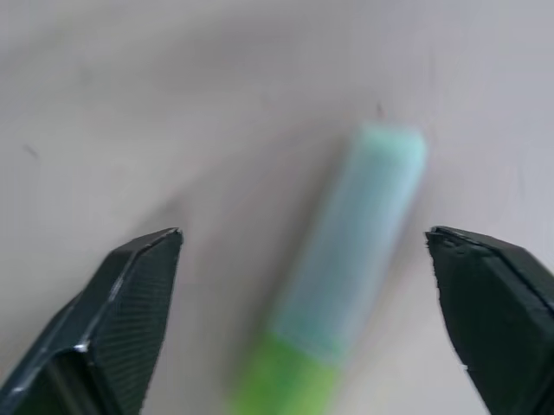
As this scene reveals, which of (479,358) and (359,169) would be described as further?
(359,169)

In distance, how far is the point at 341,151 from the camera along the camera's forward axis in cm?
11.6

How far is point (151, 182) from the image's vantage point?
105 millimetres

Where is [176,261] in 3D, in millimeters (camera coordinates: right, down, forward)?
(-26, 15, 91)

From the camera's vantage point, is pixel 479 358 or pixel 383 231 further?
pixel 383 231

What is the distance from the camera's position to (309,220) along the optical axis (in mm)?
111

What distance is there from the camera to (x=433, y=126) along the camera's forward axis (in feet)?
0.408

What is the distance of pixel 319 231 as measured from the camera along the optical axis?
0.110 meters

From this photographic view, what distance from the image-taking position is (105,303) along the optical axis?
0.061 metres

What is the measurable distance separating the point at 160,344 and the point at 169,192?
0.148 feet

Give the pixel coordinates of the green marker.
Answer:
(347, 277)

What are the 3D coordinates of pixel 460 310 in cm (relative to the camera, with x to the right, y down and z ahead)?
(4.5, 2.5, 8.0)

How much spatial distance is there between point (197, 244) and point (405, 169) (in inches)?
2.94

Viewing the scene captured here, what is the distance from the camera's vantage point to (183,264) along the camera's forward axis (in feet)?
0.338

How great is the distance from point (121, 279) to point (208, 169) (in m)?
0.052

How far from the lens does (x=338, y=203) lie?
0.112 meters
